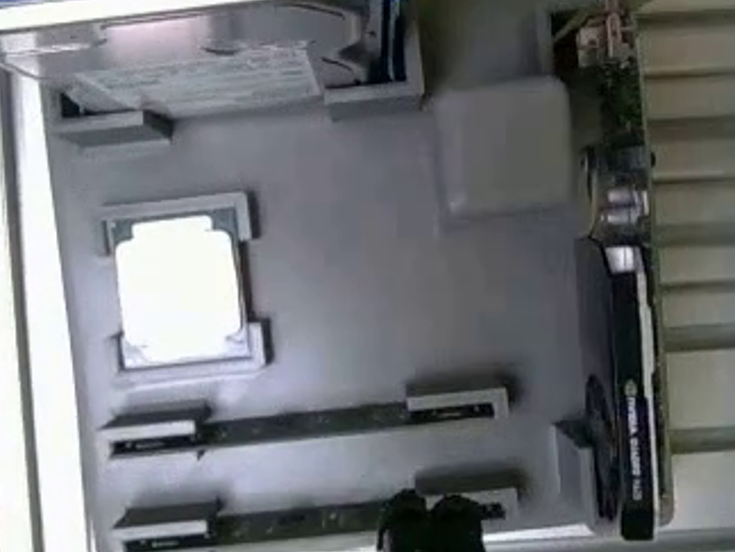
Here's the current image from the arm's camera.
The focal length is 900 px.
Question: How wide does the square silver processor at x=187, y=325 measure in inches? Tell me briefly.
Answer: Around 1.7 in, I'd say.

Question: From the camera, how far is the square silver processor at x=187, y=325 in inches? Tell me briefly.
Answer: Around 12.6 in.

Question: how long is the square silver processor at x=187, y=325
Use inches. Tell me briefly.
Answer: About 2.5 in, I think.

